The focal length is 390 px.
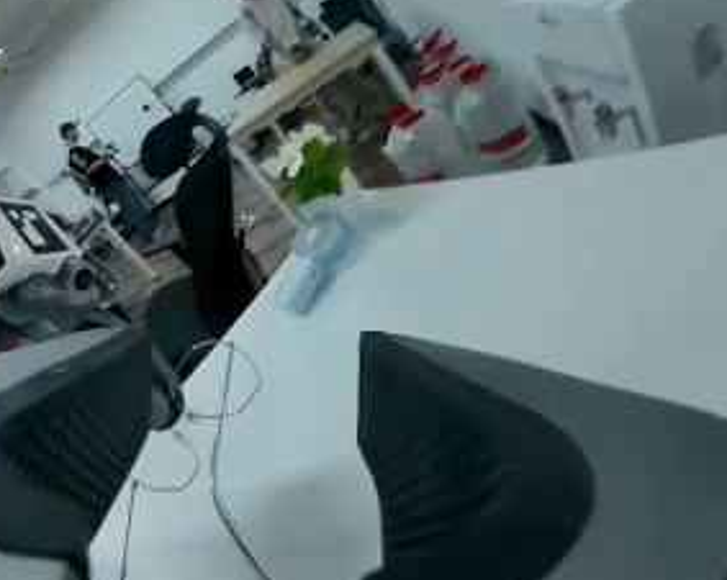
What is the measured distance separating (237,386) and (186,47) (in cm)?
522.3

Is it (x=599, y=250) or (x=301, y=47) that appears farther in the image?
(x=301, y=47)

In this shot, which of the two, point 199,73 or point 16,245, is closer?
point 16,245

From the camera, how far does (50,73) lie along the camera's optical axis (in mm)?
3675

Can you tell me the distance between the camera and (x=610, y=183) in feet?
1.10

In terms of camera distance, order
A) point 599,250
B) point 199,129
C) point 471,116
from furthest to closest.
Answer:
point 471,116, point 199,129, point 599,250

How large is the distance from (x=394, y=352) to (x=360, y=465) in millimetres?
248

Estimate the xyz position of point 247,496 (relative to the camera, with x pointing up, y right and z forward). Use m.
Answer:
(-0.184, -0.088, 0.337)

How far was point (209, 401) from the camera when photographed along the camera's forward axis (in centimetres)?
45.0

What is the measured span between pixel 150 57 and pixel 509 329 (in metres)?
5.53

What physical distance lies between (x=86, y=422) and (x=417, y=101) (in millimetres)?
1797

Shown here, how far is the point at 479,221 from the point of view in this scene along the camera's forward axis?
0.41 meters

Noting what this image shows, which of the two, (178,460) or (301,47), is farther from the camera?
(301,47)

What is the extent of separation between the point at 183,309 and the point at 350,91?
2415 mm

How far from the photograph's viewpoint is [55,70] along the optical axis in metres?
3.68

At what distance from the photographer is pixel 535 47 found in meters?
0.57

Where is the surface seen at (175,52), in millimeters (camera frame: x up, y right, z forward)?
(3034, -2404, 3992)

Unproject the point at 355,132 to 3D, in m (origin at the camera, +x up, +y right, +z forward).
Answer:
(1.279, -0.023, 3.066)

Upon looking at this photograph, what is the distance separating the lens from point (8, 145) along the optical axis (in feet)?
13.13

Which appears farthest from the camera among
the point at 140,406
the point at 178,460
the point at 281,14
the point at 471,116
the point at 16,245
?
the point at 281,14

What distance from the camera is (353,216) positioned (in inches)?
20.02

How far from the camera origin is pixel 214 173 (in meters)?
0.99

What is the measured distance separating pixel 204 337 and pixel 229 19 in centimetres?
461.6
